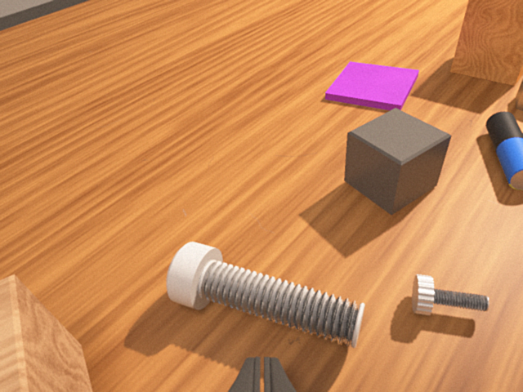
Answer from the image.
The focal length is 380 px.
To line the tool tip up with the tile at x=373, y=86, do you move up or down in the image? up
Report the horizontal and vertical correction that brings the gripper in line with the block at x=395, y=159. right: 5.7 cm / up: 5.7 cm
If we only count the gripper's forward direction, how far is the point at x=33, y=47 from the fingertips? roughly 32.2 cm
Is the battery at x=507, y=145 inside 40 cm of the manipulator's finger tips? (Y/N) Y
Are my finger tips less than 1 cm off from the bolt at x=258, y=295? (Y/N) N
